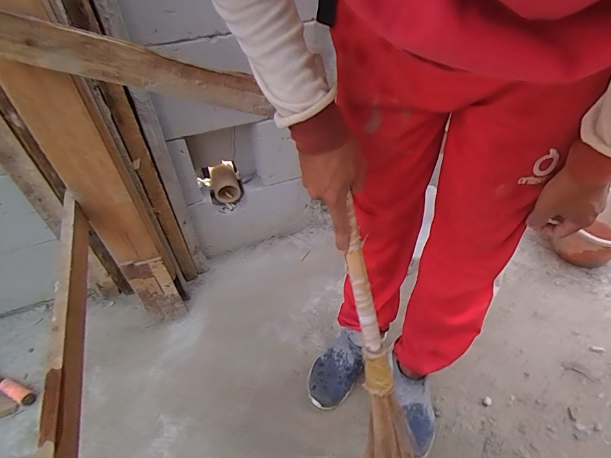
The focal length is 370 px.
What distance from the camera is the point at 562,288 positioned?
3.458 feet

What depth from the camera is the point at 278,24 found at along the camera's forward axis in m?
0.38

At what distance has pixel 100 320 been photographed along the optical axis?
3.293ft

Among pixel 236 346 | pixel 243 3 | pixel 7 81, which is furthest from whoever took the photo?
pixel 236 346

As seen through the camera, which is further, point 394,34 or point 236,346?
point 236,346

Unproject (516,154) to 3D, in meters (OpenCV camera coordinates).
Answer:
(0.266, -0.092, 0.471)

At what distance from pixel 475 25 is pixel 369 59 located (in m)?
0.33

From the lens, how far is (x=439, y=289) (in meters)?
0.64

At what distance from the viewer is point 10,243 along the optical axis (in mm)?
890

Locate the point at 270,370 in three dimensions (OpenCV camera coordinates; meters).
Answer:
(-0.088, 0.360, 0.901)

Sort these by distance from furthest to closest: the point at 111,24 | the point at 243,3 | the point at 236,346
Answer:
the point at 236,346
the point at 111,24
the point at 243,3

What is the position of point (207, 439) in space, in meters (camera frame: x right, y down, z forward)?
(-0.220, 0.474, 0.787)

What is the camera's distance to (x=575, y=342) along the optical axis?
3.083 ft

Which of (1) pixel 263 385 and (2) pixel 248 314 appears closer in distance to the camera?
(1) pixel 263 385

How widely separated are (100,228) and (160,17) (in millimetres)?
409

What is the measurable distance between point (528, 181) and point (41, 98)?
707 mm

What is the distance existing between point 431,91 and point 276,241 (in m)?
0.79

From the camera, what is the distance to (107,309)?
1.03 m

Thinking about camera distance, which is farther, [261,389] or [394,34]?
[261,389]

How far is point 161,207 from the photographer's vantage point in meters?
0.88

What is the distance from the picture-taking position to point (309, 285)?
107.1cm

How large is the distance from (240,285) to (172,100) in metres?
0.54

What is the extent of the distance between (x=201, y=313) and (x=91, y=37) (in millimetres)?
712
